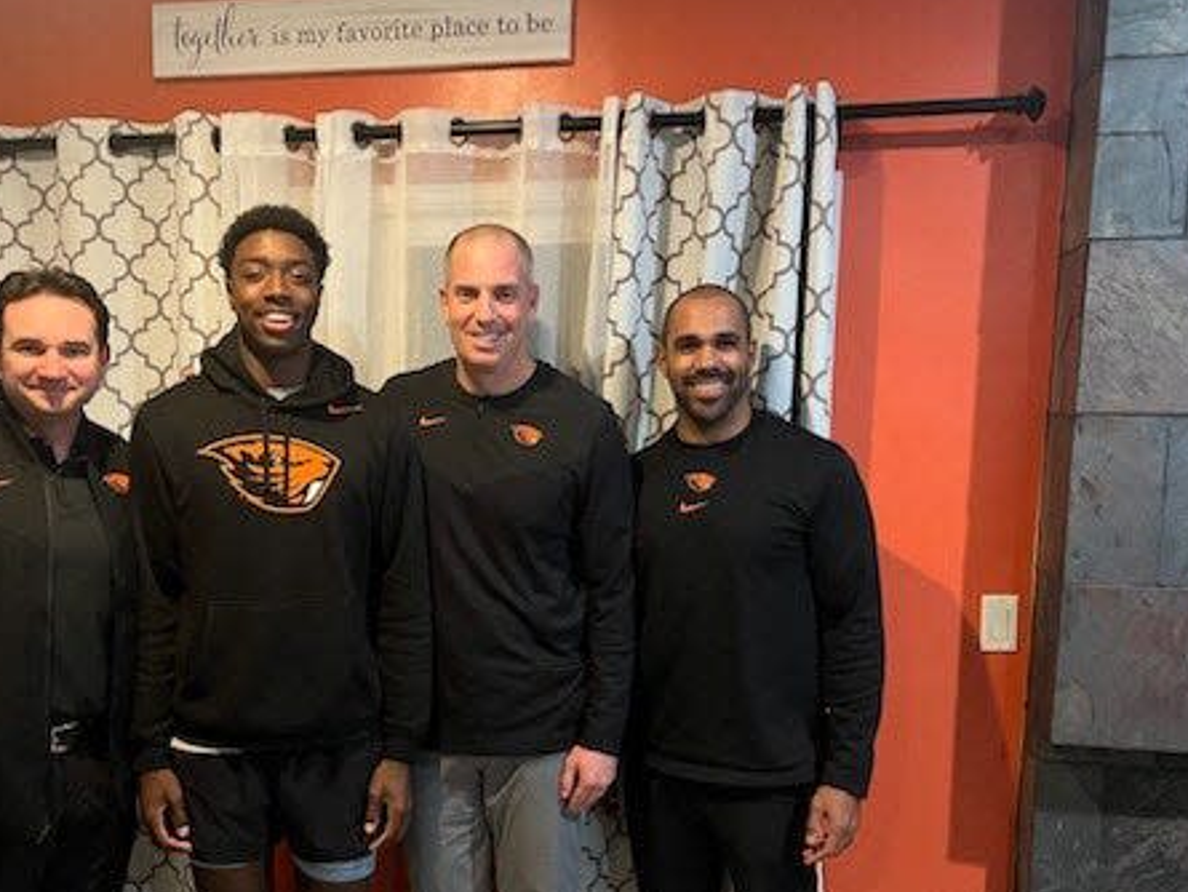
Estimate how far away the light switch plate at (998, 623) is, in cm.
232.2
